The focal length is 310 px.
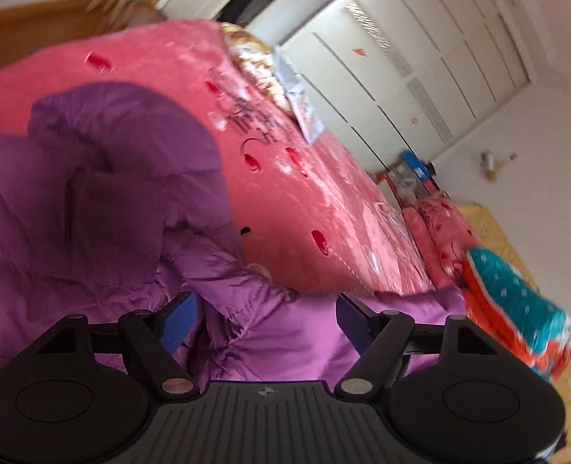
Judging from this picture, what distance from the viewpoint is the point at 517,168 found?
1763 mm

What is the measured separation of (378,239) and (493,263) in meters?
0.662

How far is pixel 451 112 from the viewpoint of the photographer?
84.64 inches

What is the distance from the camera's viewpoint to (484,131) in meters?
2.151

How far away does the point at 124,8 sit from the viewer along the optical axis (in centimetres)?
118.0

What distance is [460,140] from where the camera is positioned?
2315 millimetres

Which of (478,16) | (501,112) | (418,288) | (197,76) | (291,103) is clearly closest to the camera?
(197,76)

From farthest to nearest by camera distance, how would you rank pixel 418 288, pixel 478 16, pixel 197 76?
pixel 478 16, pixel 418 288, pixel 197 76

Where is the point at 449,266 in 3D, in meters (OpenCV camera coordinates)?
(0.783, 0.166, 1.312)

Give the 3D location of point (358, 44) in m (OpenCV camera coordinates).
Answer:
(0.526, -1.342, 1.849)

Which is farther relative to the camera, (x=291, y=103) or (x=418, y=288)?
(x=418, y=288)

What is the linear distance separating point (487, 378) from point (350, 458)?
0.037 meters

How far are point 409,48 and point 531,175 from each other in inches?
50.70

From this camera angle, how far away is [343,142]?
93.52 inches

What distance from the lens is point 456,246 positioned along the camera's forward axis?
135.8cm

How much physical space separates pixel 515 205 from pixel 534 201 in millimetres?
155

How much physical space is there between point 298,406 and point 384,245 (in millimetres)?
985

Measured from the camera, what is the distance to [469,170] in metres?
2.120

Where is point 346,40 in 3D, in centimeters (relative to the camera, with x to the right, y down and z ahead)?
(43.7, -135.7, 183.5)

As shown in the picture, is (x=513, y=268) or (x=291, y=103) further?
(x=513, y=268)

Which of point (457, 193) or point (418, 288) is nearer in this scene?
point (418, 288)

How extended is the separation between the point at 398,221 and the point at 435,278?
1.177 ft

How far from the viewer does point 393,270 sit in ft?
2.967
